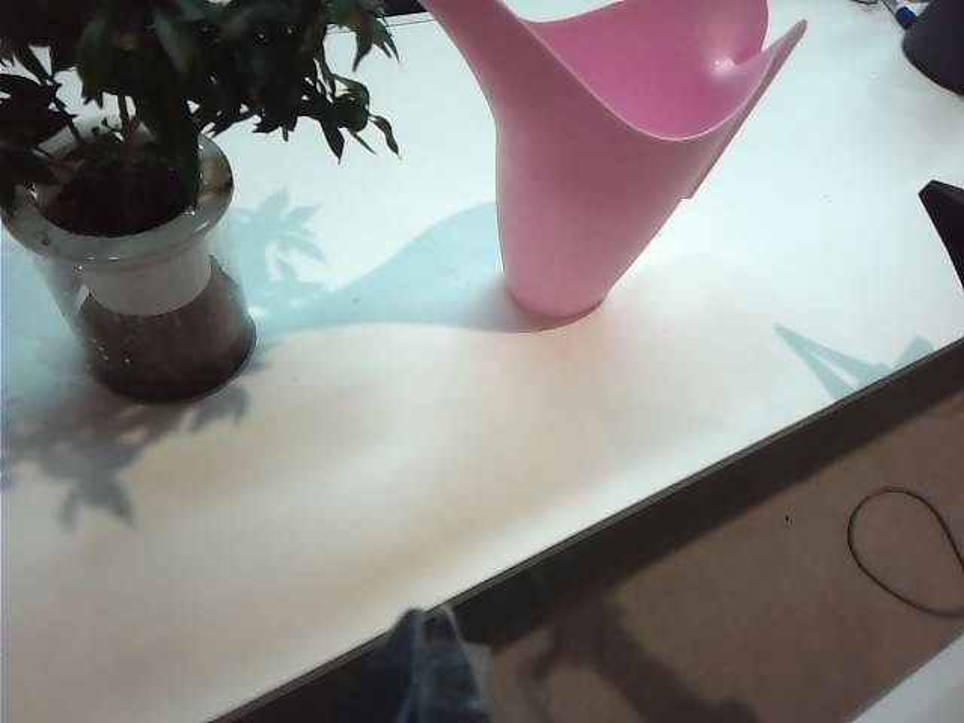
(1) Measure the sideways offset of the can at (603, 167) from the jaws.
Solution: About 2.6 inches to the right.
(2) Check whether the plant at (133, 219) sits less than 6 inches away from the jaw tips. (yes/no)
Solution: No.
(3) How far in front of the end effector tip, along its axis, is the can at (603, 167)?
Solution: Close to 12.3 inches.
